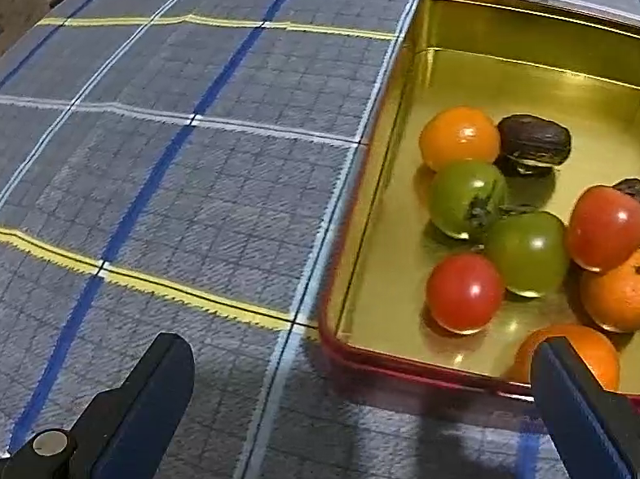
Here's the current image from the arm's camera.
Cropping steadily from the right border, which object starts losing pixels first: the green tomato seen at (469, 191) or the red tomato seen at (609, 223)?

the red tomato

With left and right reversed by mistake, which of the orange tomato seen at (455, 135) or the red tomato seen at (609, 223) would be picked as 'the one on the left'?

the red tomato

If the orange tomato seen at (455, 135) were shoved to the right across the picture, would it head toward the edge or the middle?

the edge

